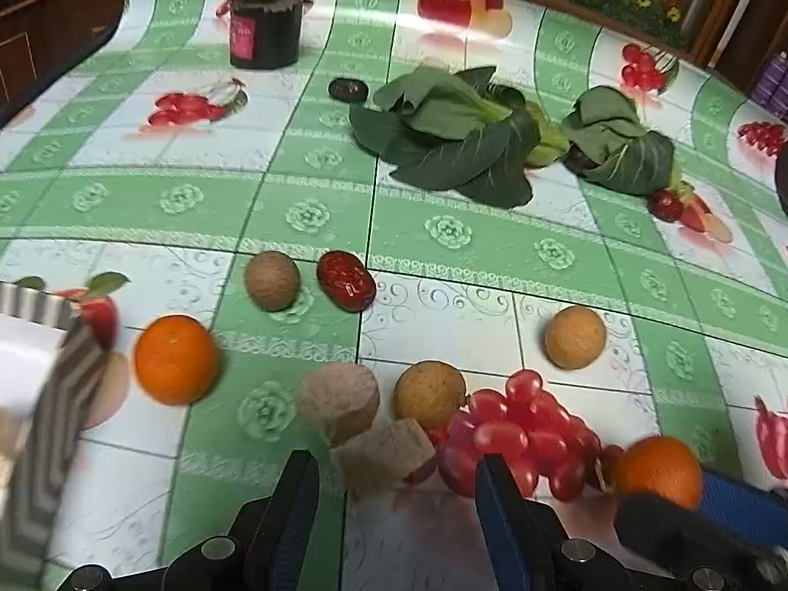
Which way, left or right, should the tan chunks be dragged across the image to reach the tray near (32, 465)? left
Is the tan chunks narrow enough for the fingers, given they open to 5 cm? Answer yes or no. yes
